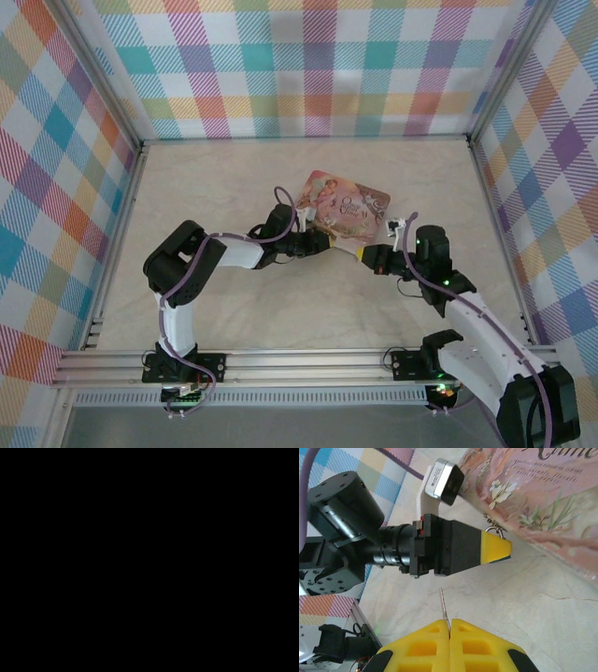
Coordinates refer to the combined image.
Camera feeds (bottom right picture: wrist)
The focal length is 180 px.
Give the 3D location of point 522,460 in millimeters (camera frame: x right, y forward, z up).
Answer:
(78, 187, 103)

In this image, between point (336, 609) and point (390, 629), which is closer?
point (390, 629)

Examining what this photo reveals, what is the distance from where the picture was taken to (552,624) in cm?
19.3

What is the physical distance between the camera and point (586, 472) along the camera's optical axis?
0.141 metres

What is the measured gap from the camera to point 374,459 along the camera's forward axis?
736 millimetres

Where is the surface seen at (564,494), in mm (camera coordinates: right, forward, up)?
(96, 148, 54)

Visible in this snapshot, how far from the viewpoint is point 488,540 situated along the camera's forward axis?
0.612 feet

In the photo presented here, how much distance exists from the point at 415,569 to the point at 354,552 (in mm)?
110

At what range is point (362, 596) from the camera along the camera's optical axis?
2.266ft

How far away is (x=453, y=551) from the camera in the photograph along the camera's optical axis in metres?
0.199

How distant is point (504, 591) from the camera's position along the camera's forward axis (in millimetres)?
247

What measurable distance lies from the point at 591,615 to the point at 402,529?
0.727 ft

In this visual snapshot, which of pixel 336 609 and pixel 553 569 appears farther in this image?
pixel 336 609

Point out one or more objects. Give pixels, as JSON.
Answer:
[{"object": "key", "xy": [443, 604]}]

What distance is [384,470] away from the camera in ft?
2.504

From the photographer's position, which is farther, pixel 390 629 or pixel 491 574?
pixel 390 629

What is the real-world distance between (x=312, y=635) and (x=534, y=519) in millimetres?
486

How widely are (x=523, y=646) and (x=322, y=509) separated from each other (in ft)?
0.863
